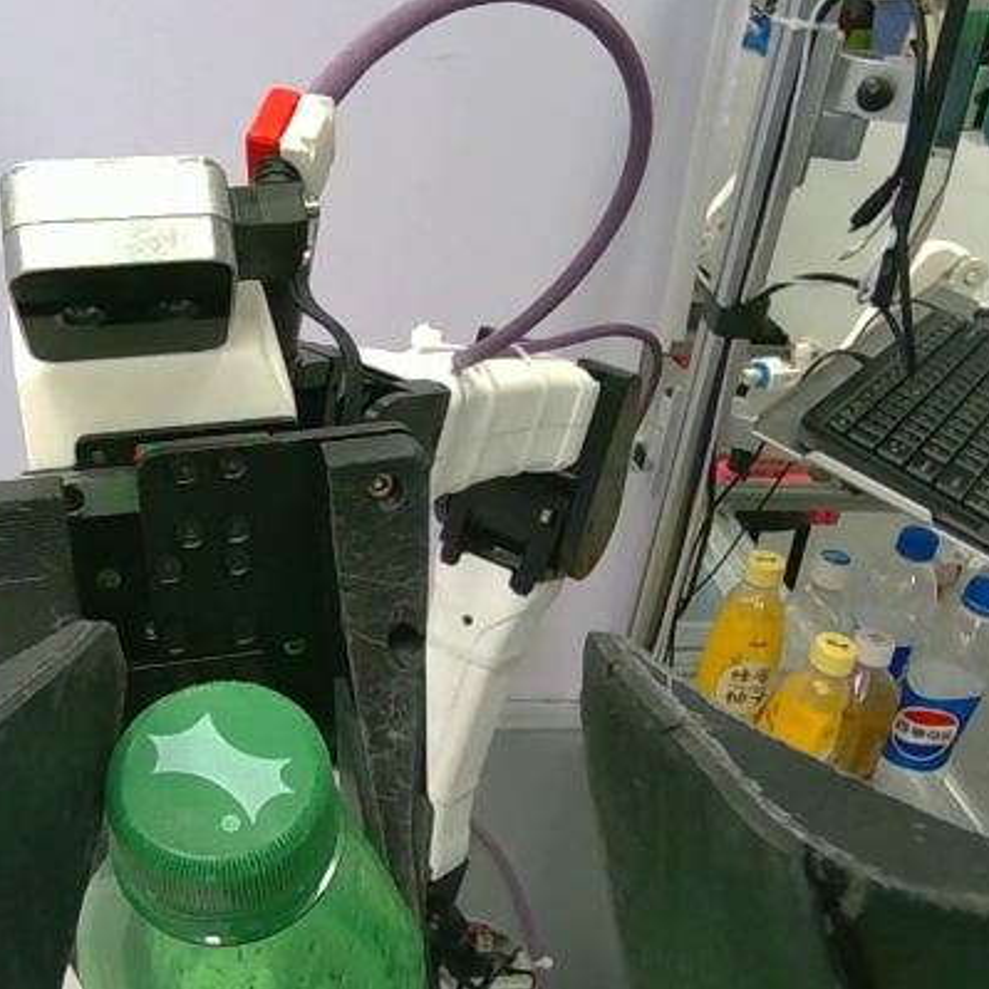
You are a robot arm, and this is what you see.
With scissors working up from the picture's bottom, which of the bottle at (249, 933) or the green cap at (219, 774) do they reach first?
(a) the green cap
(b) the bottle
(b) the bottle
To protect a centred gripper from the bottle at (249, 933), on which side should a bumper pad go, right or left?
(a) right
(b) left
(b) left
